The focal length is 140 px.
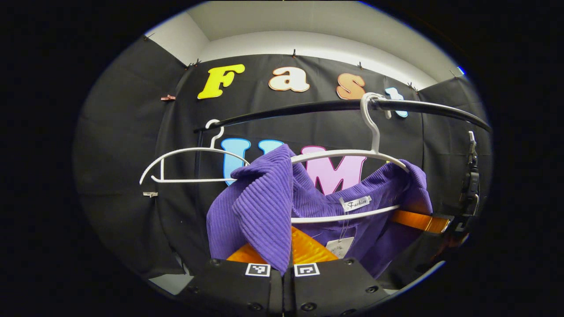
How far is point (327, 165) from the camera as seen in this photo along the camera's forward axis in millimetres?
649

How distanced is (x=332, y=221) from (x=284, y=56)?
3.631ft

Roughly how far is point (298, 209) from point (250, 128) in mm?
634

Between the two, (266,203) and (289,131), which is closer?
(266,203)

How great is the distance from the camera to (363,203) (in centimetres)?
14.6

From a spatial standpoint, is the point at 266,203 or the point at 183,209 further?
the point at 183,209

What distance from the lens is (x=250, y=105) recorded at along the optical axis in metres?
0.706

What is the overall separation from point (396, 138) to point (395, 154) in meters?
0.112

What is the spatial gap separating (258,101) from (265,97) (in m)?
0.048

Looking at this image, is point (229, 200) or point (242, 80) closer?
point (229, 200)

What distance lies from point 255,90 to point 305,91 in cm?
28.6

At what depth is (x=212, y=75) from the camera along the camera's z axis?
2.449 ft

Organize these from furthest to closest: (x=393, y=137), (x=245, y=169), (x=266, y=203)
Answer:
(x=393, y=137), (x=245, y=169), (x=266, y=203)

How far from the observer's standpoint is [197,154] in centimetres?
42.3

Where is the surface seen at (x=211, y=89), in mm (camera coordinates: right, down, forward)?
(-460, -526, 731)

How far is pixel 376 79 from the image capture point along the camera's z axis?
0.700m

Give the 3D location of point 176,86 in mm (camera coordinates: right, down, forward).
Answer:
(-872, -694, 753)

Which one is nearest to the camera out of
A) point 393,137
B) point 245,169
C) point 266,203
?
point 266,203

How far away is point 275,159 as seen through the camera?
113 millimetres

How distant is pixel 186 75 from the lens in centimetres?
77.5

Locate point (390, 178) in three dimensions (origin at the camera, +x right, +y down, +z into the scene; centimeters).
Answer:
(14.9, 2.8, 15.1)

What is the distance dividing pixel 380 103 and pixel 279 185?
0.558 ft

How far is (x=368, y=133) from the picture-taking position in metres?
0.655
